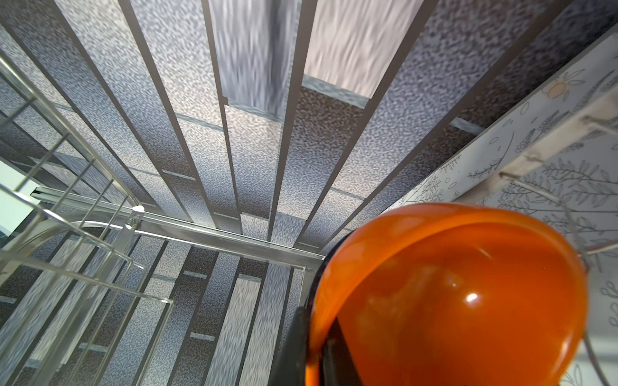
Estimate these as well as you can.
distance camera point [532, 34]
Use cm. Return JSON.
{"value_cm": 17.3}
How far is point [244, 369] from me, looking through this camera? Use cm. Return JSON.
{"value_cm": 63.0}
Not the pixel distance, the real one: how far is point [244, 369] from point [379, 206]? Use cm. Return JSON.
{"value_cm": 59.8}
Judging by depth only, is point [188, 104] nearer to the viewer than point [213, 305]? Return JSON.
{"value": true}
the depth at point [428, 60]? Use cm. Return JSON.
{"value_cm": 20.4}
